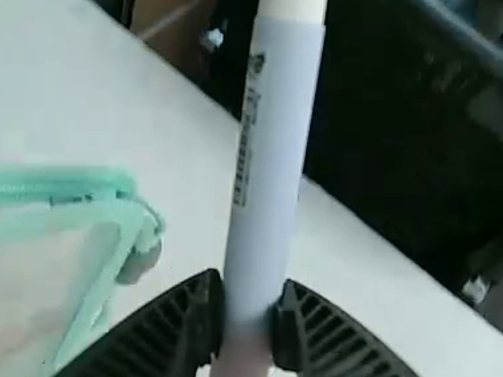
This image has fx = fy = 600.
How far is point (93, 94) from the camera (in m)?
0.522
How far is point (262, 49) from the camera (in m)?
0.117
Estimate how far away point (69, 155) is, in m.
0.472
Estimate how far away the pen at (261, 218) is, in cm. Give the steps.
Real size: about 1.3 cm
Opposite edges: (231, 214), (292, 224)
Size in the image = sqrt((292 - 231)^2 + (224 - 214)^2) = 62 px
Depth = focal length * real size / size in the image = 600 * 1.3 / 62 = 12.6 cm
